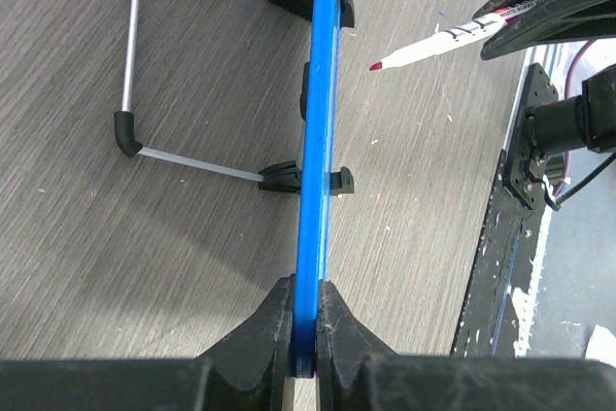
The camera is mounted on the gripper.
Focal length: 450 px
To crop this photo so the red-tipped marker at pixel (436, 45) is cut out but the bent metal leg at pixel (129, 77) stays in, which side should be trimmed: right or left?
right
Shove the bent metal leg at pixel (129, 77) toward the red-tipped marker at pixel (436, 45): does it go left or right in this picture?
right
